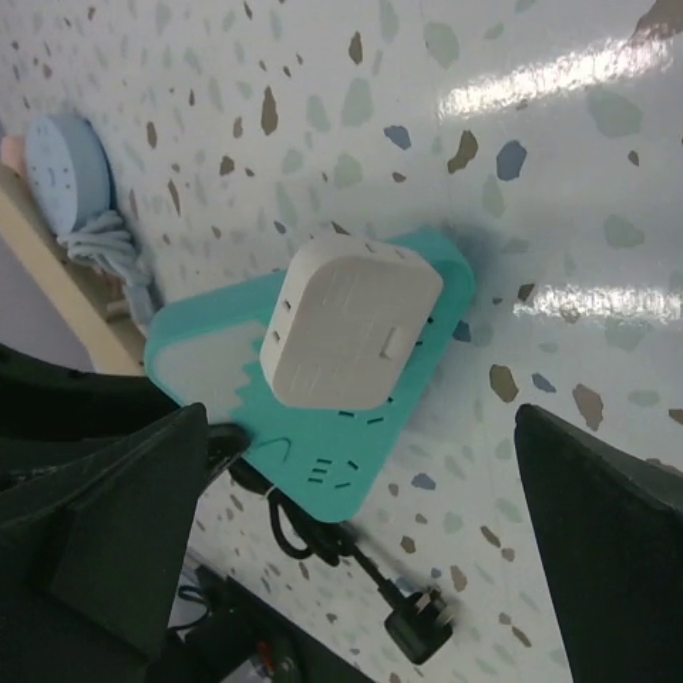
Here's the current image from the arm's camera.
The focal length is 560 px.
Q: Using screen coordinates where y increases downward, is the dy needed to move a cursor from the plug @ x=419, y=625 to the white adapter positive or negative? Return JSON.
A: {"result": "negative"}
Q: Which of the plug or the white adapter would a wiper moving downward from the image's top border reach sooner? Return JSON.
A: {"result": "the white adapter"}
